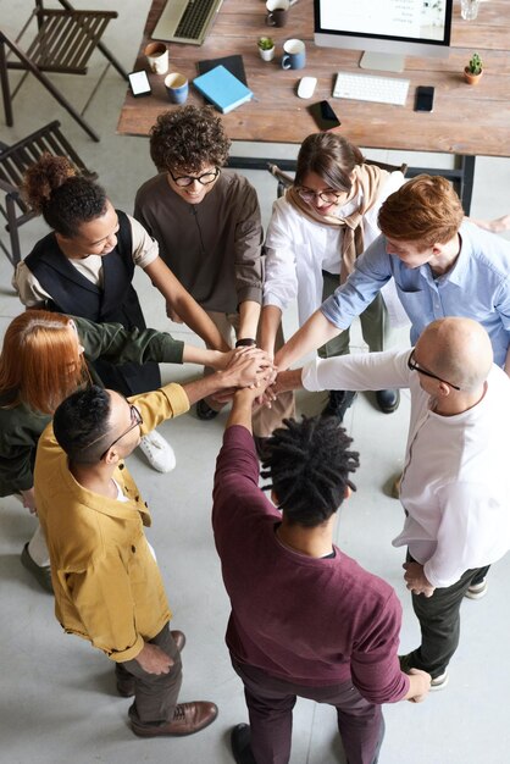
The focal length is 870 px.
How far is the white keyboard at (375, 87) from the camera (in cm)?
384.6
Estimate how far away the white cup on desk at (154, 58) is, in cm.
396.5
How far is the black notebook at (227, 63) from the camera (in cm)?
395.3
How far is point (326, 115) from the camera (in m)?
3.785
